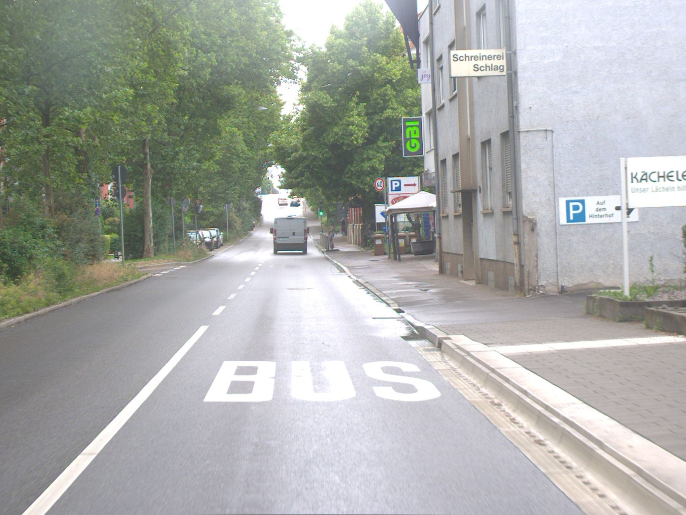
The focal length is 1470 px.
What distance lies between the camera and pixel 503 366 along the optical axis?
47.6 feet

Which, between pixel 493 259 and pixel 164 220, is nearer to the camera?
pixel 493 259

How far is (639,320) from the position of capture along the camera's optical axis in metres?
20.0

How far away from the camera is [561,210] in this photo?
91.1ft

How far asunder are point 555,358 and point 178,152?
6135cm

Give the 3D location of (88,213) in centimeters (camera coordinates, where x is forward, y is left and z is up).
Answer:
(3845, 669, 116)

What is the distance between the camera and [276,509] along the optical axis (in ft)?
26.2

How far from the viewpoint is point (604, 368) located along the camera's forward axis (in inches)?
535

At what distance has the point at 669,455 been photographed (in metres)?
8.66

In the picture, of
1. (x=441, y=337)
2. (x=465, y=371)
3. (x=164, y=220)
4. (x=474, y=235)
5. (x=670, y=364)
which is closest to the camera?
(x=670, y=364)

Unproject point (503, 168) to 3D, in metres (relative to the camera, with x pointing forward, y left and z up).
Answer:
(32.82, -3.57, 1.97)

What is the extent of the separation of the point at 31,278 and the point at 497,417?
1985 centimetres

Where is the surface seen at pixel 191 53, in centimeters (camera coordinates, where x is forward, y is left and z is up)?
(5308, 547, 734)

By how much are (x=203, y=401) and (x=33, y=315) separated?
504 inches

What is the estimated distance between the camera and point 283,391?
13.9m

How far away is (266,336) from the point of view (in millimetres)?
20298

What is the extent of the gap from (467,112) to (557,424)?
2822cm

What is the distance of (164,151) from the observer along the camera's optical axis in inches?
2925

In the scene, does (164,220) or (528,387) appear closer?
(528,387)

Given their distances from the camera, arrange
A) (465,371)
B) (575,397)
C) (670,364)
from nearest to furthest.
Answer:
(575,397), (670,364), (465,371)

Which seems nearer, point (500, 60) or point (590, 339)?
point (590, 339)

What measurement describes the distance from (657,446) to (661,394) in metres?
2.48

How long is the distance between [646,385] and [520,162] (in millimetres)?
18513
